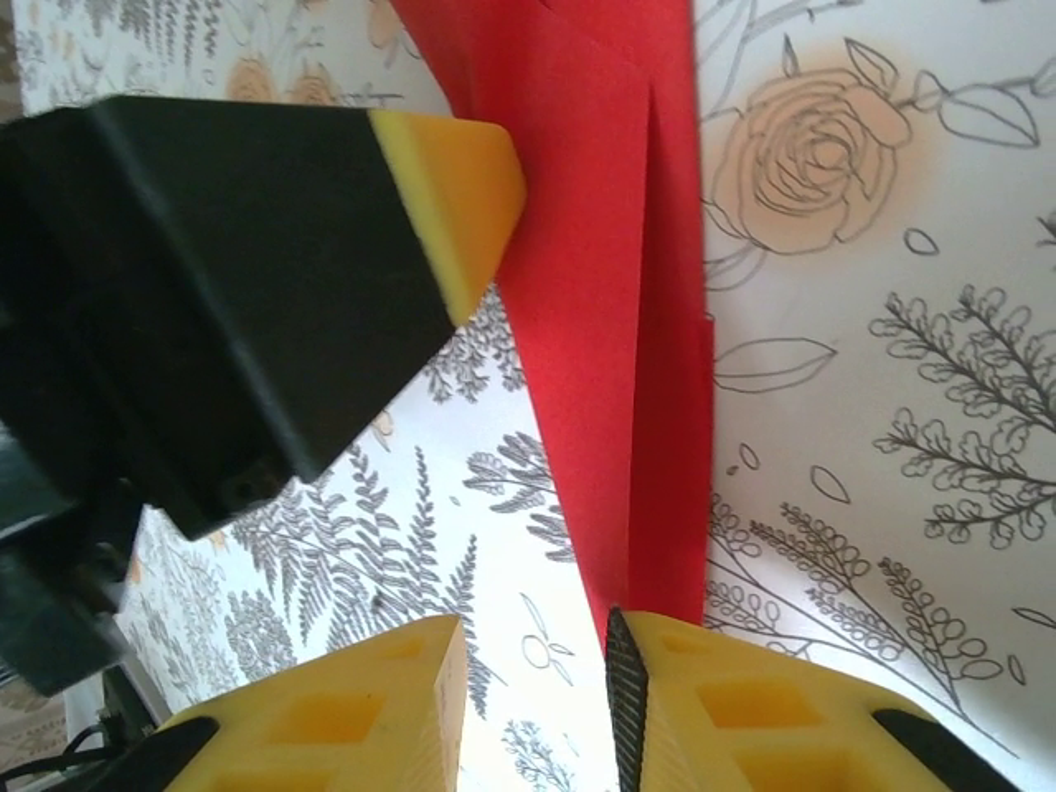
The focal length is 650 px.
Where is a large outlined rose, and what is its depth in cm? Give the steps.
Position in the image: (809, 165)
Opposite edges: (733, 127), (886, 196)
Span in pixels = sqrt((886 - 733)^2 + (196 - 127)^2) = 168 px
True span: about 2.6 cm
Depth = focal length * true span / span in pixels = 650 * 2.6 / 168 = 10.1 cm
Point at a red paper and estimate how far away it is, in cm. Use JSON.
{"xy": [588, 81], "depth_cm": 11.5}
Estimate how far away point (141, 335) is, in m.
0.092
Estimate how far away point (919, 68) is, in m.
0.083
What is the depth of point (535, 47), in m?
0.121
